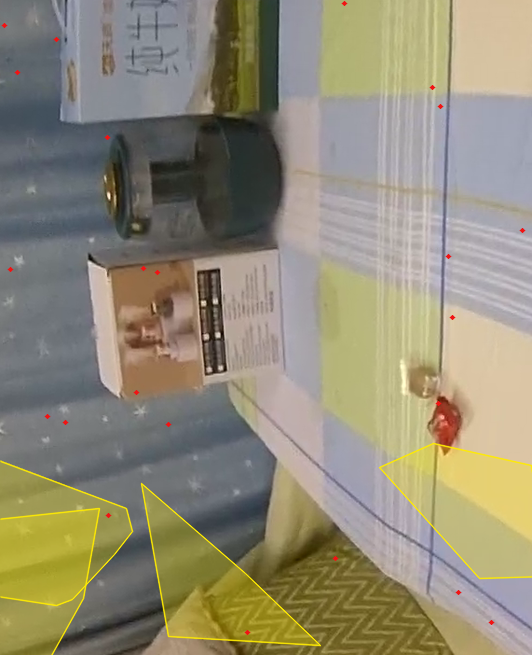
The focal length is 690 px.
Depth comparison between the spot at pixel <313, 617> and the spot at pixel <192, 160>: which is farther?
That would be the spot at pixel <313, 617>.
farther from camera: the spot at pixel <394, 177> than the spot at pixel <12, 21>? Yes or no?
no
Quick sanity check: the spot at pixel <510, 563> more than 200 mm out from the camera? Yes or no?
yes
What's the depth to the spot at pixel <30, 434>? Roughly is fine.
I'd say 1131 mm.
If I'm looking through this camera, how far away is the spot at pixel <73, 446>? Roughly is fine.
About 1206 mm from the camera.
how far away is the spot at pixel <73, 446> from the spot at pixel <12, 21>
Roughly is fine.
Approximately 739 mm.
